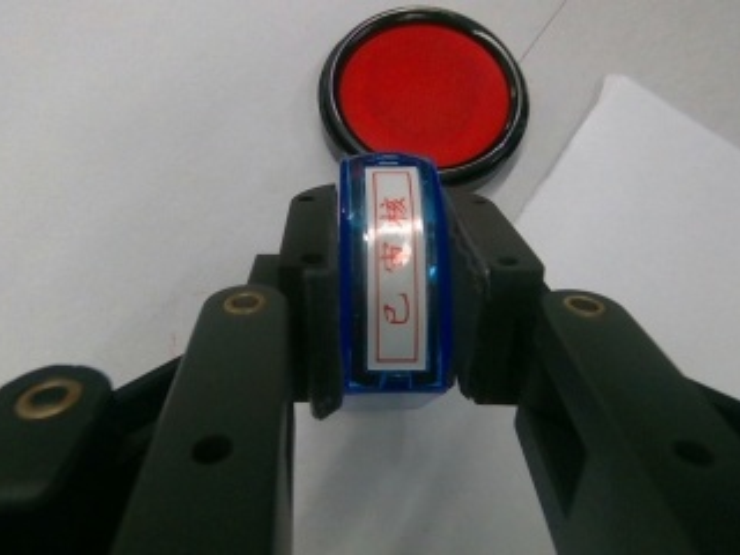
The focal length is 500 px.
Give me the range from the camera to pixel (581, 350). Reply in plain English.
The camera is 7.1cm from pixel (581, 350).
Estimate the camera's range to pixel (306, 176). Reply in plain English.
Around 16.7cm.
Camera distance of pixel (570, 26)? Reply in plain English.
19.0cm.
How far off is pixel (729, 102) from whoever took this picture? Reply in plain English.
Pixel (729, 102) sits about 18.3cm away.
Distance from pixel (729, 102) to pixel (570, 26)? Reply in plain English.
roughly 6.3cm
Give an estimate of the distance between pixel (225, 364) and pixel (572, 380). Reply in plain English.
roughly 4.7cm
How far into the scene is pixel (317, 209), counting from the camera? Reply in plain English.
Somewhere near 10.7cm.
